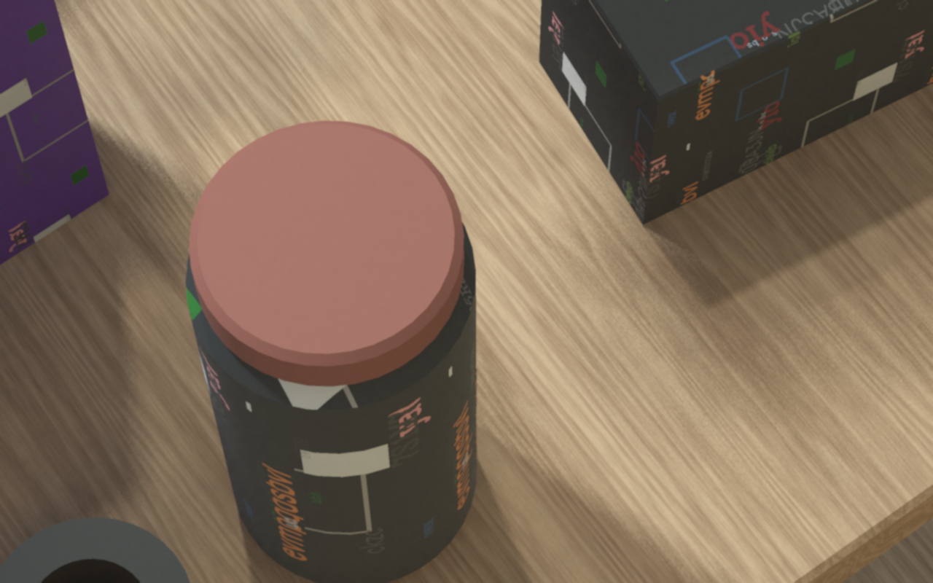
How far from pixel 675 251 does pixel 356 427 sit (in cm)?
17.3

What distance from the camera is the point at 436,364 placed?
56.9 cm

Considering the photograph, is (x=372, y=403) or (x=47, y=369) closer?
(x=372, y=403)

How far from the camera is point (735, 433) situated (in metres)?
0.70

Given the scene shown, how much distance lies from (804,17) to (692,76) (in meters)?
0.04

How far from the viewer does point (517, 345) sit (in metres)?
0.71

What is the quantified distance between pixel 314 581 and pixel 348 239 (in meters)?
0.14

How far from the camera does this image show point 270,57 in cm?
74.8

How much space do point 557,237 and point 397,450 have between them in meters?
0.14

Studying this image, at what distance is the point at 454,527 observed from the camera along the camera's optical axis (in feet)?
2.20

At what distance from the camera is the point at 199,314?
1.878ft

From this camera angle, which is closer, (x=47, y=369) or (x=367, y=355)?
(x=367, y=355)

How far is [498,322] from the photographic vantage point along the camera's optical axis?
0.71m

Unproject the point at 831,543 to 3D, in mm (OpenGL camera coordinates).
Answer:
(97, -67, -683)

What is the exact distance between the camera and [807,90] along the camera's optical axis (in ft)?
2.30

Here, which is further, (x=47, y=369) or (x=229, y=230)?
(x=47, y=369)

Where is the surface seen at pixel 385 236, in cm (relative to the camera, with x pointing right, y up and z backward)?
(-1.8, 1.2, -56.0)

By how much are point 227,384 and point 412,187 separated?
0.201 ft

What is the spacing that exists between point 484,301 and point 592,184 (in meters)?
0.05

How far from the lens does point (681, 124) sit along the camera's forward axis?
67.9 centimetres

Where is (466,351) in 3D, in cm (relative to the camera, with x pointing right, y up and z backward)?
(0.0, -1.4, -58.7)
